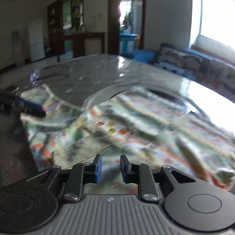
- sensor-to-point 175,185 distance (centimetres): 6.1
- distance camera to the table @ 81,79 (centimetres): 44.4
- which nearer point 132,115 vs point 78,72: point 132,115
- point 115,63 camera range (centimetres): 62.4
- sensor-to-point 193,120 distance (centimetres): 28.6
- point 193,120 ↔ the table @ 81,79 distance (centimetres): 37.2
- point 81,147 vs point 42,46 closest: point 81,147
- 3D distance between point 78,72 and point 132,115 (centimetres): 33.7
